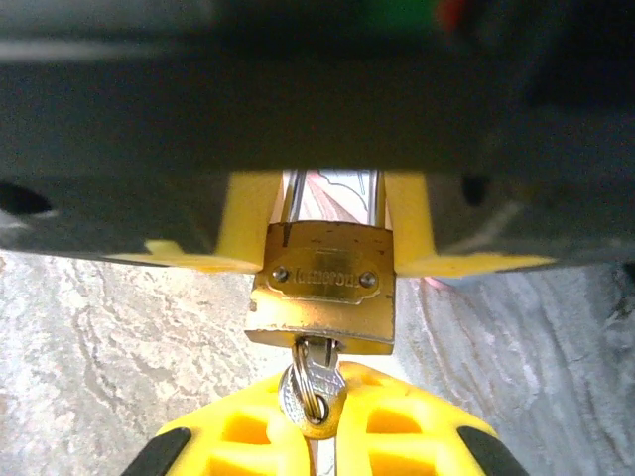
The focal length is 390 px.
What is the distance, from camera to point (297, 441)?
0.197 feet

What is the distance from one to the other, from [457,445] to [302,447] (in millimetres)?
24

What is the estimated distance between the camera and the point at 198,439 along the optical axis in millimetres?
61

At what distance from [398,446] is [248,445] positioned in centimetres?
2.3

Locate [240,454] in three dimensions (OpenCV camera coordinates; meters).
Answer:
(-0.012, 0.033, 0.059)

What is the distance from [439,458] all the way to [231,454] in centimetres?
3.1

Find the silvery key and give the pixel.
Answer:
[316,392]

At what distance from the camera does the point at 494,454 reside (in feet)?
0.183

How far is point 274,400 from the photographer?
0.074 metres

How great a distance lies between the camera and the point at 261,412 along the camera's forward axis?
72 millimetres

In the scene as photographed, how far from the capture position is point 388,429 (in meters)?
0.073

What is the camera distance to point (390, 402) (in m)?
0.072

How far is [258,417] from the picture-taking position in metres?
0.072

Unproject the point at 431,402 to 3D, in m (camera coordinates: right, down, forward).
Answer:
(0.021, 0.030, 0.071)

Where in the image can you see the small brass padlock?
(322,288)
